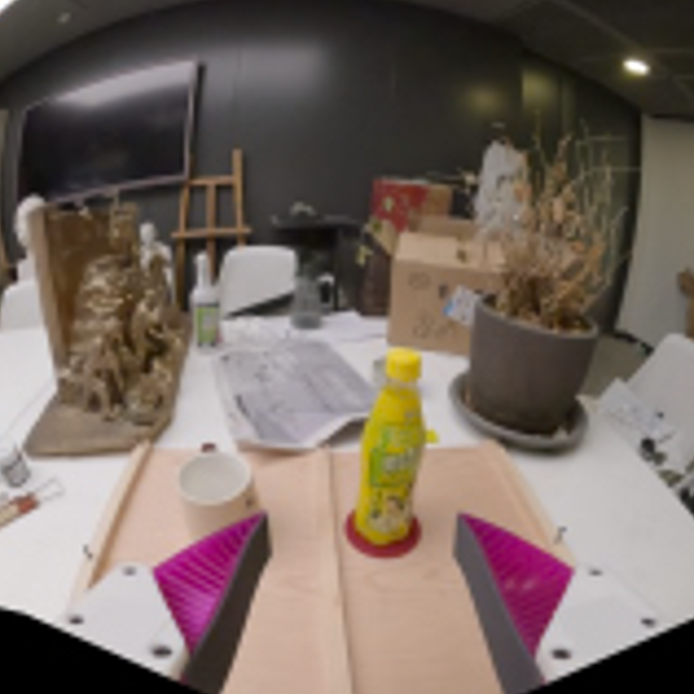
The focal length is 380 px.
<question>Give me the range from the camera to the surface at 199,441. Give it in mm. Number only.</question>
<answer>569</answer>
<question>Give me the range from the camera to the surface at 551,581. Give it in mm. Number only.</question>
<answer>89</answer>
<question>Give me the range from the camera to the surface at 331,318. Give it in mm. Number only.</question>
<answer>1122</answer>
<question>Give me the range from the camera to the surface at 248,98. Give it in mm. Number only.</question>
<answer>2062</answer>
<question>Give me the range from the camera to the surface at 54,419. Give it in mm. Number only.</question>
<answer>523</answer>
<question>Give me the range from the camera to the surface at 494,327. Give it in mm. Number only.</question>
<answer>568</answer>
